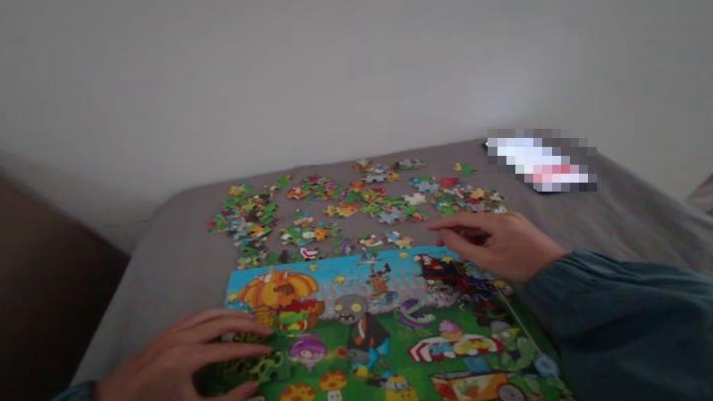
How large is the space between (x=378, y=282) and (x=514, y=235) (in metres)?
0.15

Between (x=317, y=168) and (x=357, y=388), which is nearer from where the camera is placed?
(x=357, y=388)

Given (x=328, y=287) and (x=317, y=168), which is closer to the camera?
(x=328, y=287)

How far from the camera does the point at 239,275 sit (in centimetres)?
38.0

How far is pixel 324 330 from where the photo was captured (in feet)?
1.05

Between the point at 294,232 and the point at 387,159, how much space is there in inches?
9.28

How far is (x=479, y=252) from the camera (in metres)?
0.30

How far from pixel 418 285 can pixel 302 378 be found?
0.512 feet

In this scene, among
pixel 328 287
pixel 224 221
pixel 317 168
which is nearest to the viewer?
pixel 328 287

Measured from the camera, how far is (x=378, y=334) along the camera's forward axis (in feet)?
1.03

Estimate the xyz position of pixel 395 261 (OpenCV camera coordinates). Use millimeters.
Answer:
(44, 94, 381)

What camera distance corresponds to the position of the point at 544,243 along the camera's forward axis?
290mm

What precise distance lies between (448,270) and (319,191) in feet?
0.78

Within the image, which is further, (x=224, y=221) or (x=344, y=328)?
(x=224, y=221)

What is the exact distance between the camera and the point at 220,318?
287 millimetres

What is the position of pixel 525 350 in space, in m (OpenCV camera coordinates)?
(0.142, 0.168, 0.294)

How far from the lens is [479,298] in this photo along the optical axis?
0.34 m

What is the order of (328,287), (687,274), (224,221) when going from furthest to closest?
(224,221) → (328,287) → (687,274)

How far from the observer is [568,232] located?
396 millimetres

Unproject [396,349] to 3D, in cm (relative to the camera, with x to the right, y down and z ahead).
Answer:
(3.4, 17.7, 30.1)

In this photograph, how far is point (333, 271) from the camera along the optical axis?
0.38m

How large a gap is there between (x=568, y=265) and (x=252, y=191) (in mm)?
425

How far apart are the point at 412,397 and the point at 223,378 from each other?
6.44 inches
